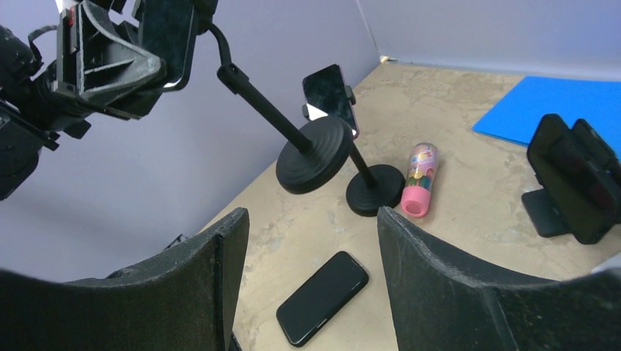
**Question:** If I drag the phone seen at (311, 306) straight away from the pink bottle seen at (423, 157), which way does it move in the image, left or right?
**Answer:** left

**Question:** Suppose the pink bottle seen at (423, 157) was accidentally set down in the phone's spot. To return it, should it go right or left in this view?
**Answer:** right

